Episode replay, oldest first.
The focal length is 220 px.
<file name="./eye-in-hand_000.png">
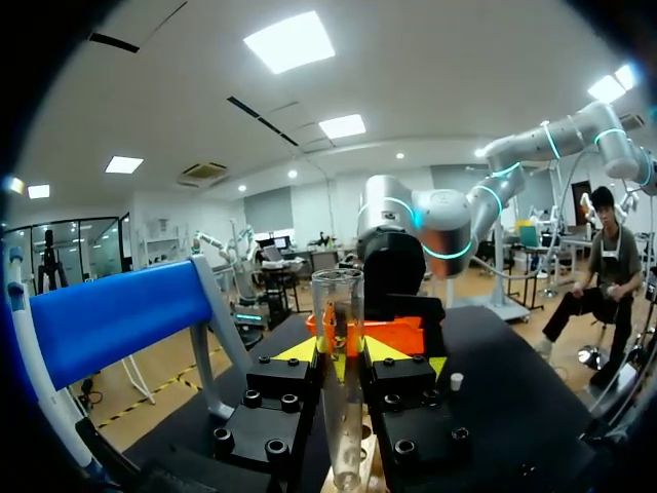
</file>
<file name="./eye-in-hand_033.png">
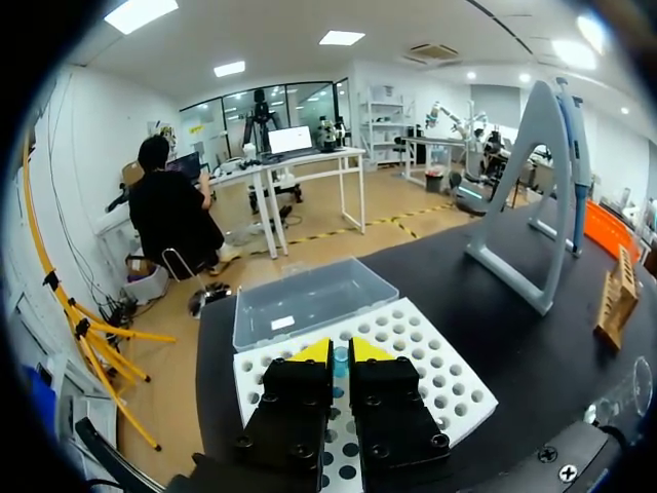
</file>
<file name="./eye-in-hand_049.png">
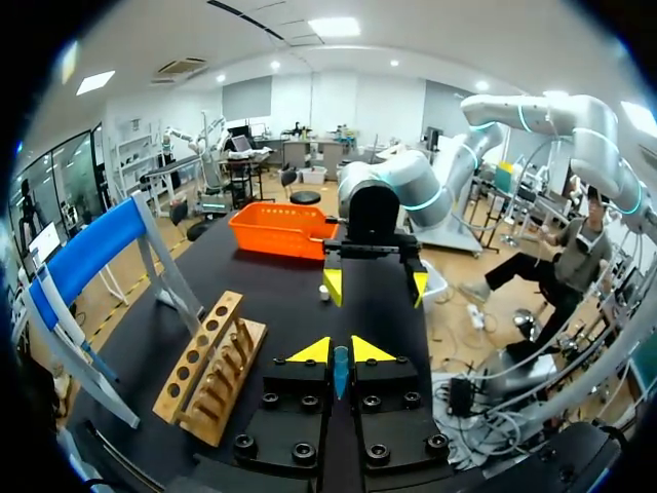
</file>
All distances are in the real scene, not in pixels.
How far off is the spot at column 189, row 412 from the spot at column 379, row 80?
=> 558 cm
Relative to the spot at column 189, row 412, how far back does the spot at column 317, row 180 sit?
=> 336 cm
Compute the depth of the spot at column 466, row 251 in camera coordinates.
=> 213 cm
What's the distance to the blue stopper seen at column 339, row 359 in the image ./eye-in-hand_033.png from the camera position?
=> 11 cm
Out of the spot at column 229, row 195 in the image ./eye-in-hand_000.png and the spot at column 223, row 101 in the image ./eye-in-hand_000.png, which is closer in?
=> the spot at column 223, row 101 in the image ./eye-in-hand_000.png
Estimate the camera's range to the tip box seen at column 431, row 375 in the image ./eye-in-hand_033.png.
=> 10 cm
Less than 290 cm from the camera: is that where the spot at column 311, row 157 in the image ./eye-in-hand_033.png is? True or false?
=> true
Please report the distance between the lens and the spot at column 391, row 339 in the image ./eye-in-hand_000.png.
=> 42 cm
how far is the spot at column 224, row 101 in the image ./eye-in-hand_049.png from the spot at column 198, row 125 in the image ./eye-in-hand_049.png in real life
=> 109 cm
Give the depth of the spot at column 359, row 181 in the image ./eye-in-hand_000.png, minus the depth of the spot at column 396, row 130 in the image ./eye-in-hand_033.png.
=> 91 cm
